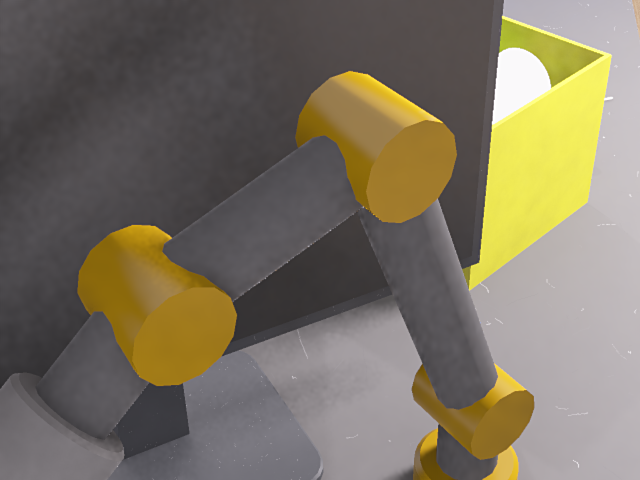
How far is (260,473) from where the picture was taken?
80.3 cm

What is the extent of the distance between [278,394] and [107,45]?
1.196 ft

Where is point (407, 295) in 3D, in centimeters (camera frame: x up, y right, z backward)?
(-3.3, 5.2, -62.1)

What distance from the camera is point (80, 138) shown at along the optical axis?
0.636 m

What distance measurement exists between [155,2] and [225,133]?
106mm

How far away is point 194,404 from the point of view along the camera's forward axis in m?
0.862

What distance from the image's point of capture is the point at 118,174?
0.663 metres

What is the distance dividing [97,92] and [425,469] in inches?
14.22

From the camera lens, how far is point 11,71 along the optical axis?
0.593 meters

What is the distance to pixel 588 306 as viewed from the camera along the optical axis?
96.7 cm

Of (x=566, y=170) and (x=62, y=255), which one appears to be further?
(x=566, y=170)

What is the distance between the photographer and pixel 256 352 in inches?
36.43

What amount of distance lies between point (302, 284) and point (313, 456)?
13.6 cm

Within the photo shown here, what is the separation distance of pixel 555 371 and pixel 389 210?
1.367 feet

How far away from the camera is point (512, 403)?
2.339 feet

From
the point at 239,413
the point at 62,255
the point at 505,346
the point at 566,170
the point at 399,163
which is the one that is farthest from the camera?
the point at 566,170

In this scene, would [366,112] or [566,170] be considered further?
[566,170]

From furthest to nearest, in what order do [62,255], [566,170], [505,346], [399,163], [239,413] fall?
[566,170] → [505,346] → [239,413] → [62,255] → [399,163]

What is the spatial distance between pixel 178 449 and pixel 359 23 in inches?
14.20

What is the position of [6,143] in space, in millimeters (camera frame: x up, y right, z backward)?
(56, -183, -615)

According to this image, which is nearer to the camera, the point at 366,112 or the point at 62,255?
the point at 366,112

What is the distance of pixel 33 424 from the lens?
505mm

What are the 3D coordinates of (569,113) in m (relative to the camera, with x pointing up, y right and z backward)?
(0.118, 0.233, -0.985)
